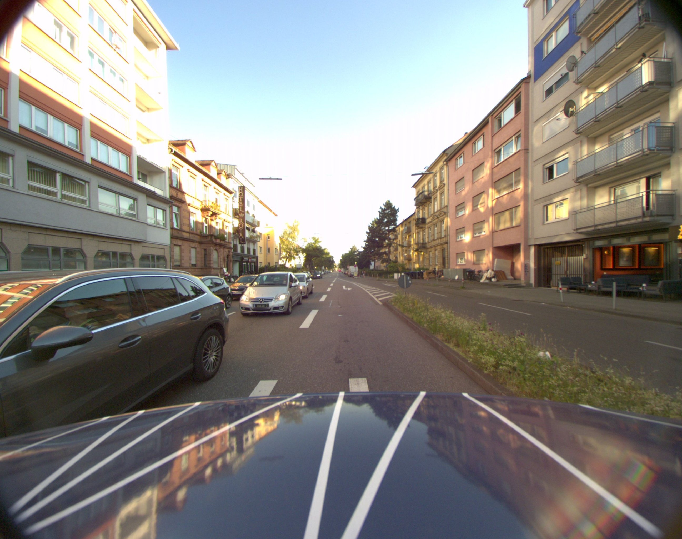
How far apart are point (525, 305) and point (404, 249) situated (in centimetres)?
4406

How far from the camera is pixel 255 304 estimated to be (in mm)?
8170

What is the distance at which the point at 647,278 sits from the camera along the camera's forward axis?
13.6 metres

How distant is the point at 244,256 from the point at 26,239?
2710 centimetres

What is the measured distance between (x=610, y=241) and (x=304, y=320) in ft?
54.1

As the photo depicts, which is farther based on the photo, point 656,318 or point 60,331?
point 656,318

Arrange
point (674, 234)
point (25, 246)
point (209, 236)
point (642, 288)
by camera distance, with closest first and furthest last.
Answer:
point (674, 234) → point (642, 288) → point (25, 246) → point (209, 236)

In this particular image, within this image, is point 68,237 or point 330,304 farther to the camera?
point 68,237

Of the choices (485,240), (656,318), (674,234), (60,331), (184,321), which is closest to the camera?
(60,331)

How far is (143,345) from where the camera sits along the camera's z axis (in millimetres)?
2436

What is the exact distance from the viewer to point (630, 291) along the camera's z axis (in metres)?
11.3

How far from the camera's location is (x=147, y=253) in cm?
1946

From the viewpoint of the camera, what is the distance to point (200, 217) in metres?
27.1

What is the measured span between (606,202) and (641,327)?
9757 mm

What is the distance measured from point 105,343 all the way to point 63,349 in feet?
0.91

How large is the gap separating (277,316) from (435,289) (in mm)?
15747

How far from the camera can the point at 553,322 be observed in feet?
25.5

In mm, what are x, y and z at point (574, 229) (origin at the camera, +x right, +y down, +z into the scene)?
(13860, -2565, 14305)

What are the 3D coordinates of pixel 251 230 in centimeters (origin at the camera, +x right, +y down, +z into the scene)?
(-1615, -745, 4244)

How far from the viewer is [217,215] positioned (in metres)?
29.0

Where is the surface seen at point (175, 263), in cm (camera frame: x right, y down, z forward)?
(-1611, -80, 2312)

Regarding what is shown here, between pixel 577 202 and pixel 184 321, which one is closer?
pixel 184 321

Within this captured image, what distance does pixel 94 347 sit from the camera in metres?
2.20
